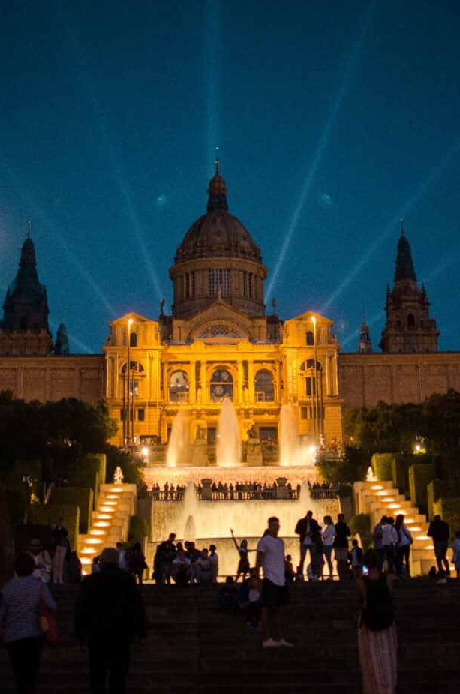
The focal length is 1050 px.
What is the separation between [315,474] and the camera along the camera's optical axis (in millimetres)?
60420

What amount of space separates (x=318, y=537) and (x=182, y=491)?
22208mm

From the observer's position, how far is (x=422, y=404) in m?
73.1

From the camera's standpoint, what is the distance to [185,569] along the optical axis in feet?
79.9

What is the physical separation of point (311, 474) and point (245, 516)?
15.3 meters

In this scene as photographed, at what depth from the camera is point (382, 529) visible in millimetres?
26248

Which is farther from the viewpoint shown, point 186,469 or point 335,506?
point 186,469

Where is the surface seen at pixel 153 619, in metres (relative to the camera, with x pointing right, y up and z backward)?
(-1.34, -4.78, -18.43)

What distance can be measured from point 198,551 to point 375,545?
447 centimetres

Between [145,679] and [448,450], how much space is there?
132ft

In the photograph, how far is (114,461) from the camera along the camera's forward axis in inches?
2156

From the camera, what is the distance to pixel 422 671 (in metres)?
14.9

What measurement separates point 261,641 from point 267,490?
32411 millimetres

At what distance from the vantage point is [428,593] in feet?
70.3

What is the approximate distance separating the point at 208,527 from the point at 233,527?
1050 millimetres

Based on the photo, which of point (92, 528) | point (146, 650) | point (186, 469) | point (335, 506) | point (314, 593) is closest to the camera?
point (146, 650)

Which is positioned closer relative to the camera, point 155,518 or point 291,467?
point 155,518

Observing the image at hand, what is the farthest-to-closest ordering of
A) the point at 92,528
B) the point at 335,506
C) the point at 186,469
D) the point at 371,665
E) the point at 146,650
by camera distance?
the point at 186,469
the point at 335,506
the point at 92,528
the point at 146,650
the point at 371,665

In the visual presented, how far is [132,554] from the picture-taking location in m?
25.9

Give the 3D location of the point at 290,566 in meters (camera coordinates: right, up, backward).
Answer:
(1.05, -3.86, -18.42)

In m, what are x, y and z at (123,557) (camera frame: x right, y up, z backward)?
(-2.77, -5.46, -27.24)

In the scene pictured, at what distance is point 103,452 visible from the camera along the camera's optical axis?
5661 cm

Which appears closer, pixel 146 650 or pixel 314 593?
pixel 146 650
